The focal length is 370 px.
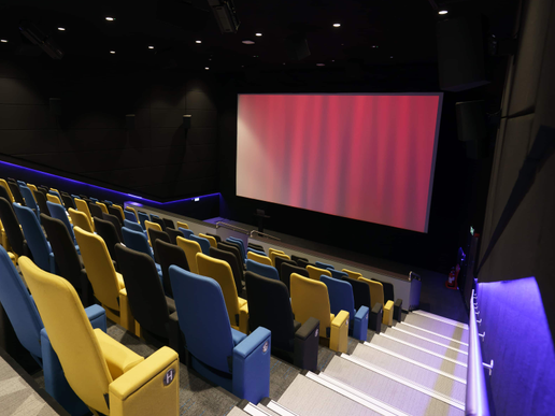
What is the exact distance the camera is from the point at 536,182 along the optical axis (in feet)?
7.48

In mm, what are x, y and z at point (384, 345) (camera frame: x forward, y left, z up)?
(3861, -1082, -1406)

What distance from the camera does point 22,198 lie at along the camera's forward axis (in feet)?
17.0

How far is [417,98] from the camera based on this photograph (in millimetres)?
8272

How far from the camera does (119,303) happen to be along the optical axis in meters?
2.33

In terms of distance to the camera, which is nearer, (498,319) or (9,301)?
(9,301)

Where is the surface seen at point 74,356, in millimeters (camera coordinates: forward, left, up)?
(1195, 683, -499)

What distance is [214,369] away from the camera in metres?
1.95

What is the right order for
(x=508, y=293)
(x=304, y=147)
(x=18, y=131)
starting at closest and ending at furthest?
(x=508, y=293)
(x=18, y=131)
(x=304, y=147)

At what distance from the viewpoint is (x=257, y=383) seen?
6.26 ft

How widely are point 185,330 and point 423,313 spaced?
5.05 metres

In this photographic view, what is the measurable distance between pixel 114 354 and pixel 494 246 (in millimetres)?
3798

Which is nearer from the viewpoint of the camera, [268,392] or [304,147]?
[268,392]

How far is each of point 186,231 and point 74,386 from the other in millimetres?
4125

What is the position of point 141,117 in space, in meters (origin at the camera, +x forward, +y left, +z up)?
(10.07, 3.82, 2.53)

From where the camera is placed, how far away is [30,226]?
260cm

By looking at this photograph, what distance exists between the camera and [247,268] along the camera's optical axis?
3.43m

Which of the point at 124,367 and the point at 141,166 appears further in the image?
the point at 141,166

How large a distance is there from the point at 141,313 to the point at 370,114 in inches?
314

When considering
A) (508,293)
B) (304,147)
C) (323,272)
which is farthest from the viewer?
(304,147)

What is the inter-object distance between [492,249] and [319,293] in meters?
2.28

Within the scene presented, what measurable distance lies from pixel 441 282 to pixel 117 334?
24.4 ft

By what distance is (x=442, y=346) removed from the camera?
13.9ft
